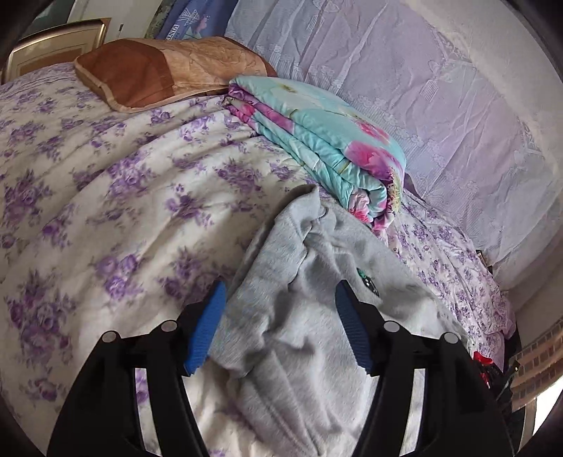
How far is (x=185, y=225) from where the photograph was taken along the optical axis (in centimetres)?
19.8

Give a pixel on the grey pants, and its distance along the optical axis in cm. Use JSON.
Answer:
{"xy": [309, 316], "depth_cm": 17.7}

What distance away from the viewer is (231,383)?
4.75 inches

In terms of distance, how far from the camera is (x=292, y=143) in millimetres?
388

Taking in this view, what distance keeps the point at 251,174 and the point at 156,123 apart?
17.2cm

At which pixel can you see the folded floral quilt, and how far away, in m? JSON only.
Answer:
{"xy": [327, 140], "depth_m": 0.368}

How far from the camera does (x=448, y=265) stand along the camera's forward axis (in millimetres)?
545

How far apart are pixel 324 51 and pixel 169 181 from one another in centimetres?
70.3

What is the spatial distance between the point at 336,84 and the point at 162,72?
0.57m

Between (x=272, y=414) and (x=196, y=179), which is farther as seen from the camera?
(x=196, y=179)

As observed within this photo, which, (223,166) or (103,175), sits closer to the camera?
(103,175)

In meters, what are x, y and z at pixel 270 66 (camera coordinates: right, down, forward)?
(-0.034, -0.571, 0.592)

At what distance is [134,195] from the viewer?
18.2cm

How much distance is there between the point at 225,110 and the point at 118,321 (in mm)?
398

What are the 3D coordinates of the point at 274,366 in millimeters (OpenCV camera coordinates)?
(-4, 91, 125)

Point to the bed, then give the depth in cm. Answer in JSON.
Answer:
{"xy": [105, 197], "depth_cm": 16.1}

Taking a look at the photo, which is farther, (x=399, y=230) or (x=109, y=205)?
(x=399, y=230)

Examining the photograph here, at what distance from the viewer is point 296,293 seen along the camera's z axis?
0.610 feet

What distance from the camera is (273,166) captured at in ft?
1.13

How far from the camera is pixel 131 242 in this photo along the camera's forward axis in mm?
157
